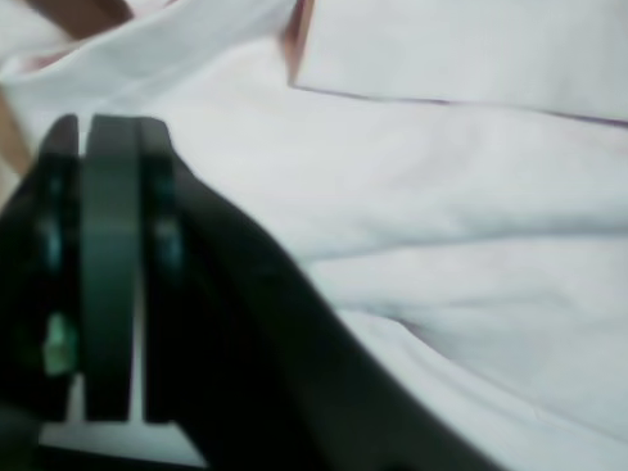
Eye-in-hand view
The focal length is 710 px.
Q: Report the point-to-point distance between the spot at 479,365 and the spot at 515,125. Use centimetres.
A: 6.3
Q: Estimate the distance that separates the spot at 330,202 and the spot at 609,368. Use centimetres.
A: 8.7
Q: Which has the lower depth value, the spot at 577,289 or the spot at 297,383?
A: spot at 297,383
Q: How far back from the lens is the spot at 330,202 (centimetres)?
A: 18.4
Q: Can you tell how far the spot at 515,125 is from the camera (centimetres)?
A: 19.7
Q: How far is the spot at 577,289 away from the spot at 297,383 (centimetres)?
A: 15.1
